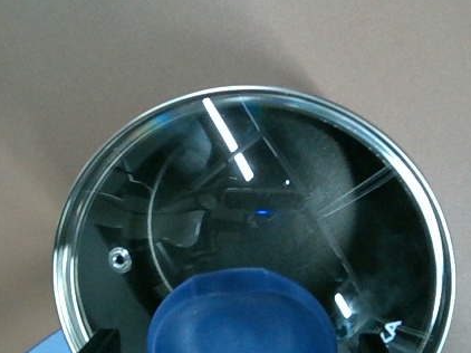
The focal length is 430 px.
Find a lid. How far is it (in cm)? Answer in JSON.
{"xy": [271, 180], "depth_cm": 22.8}
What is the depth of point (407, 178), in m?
0.17
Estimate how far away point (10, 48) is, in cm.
25.0
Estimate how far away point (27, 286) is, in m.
0.28
